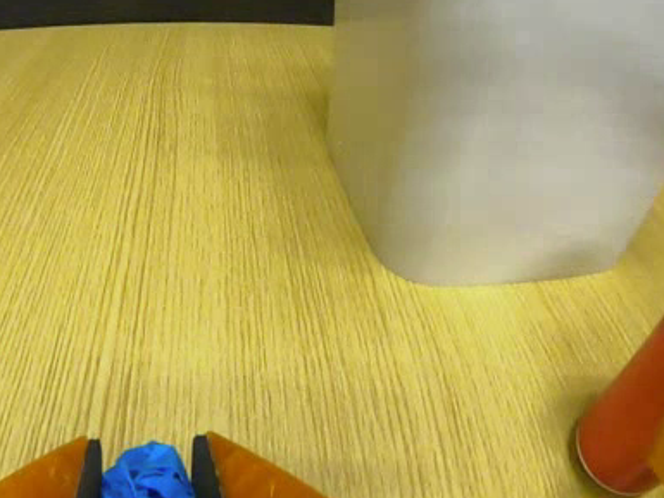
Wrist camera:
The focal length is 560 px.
Q: The point at (518, 173) — depth, in centimetres? Format: JSON
A: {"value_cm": 25.2}
Q: please estimate depth for the point at (218, 262)
Use centimetres. Format: JSON
A: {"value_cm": 27.5}
Q: As seen in the photo, which lies farther from the camera: the point at (454, 145) or the point at (602, 236)? Format: JSON
A: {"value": "point at (602, 236)"}
Q: is the point at (109, 47) behind the point at (135, 92) depth-wise
Format: JSON
A: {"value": true}
Q: Would you say the point at (187, 342) lies more than 10 cm from where the camera is? Format: JSON
A: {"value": true}
Q: Please estimate how far the point at (518, 173) lies from the point at (454, 145). Use centimetres. Format: JSON
A: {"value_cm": 3.9}
Q: Taking depth into account, what's the distance between the point at (187, 342) and the point at (602, 236), in centimetres? Format: JSON
A: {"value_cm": 24.1}
